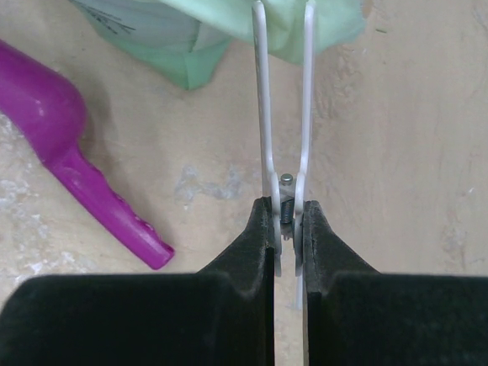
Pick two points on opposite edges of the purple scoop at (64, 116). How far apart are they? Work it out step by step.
True size ≈ 4.2 cm
Opposite edges: (32, 147), (82, 99)
Size in pixels = sqrt((82 - 32)^2 + (147 - 99)^2) = 69 px
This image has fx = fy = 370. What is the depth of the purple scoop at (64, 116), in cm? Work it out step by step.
Distance = focal length * true size / size in pixels = 370 * 4.2 / 69 = 22.5 cm
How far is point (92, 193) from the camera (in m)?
0.26
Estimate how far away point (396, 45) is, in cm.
36.7
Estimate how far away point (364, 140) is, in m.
0.37
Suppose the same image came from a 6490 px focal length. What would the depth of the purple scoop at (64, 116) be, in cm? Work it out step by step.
Distance = focal length * true size / size in pixels = 6490 * 4.2 / 69 = 395.0 cm
